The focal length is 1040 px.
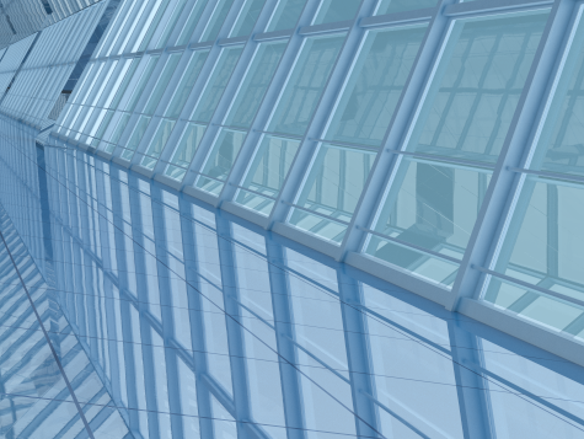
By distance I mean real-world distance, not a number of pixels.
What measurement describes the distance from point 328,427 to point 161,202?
8.71m

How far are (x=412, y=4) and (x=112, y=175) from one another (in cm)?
1982

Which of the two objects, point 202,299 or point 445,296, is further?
point 445,296

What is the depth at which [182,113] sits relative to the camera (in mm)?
17033

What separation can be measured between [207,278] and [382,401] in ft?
8.45

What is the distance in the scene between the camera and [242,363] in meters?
4.58

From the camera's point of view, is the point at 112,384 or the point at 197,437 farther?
the point at 112,384

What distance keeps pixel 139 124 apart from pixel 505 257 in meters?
12.8

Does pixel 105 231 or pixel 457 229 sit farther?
pixel 457 229

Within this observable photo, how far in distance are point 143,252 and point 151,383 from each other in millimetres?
3579

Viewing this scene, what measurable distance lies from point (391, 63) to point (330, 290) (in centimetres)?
2564

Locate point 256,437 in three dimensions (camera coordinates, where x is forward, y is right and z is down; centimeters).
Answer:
(357, -11, 60)

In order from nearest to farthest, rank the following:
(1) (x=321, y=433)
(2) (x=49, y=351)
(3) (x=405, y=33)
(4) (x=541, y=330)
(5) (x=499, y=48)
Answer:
(1) (x=321, y=433), (2) (x=49, y=351), (4) (x=541, y=330), (3) (x=405, y=33), (5) (x=499, y=48)

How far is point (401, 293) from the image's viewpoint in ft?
26.3

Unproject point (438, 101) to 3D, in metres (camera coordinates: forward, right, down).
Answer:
(33.98, 4.60, -3.51)

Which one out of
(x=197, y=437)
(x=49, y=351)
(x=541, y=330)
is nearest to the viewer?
(x=197, y=437)

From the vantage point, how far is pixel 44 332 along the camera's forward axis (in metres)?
4.41

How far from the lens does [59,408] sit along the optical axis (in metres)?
3.42

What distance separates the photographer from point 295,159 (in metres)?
11.3

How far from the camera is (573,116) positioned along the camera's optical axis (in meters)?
39.4

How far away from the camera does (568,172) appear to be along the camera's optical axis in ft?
129

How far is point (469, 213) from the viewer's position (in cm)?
3557

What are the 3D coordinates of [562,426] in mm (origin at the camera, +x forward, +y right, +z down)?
(4629, 1018, 713)
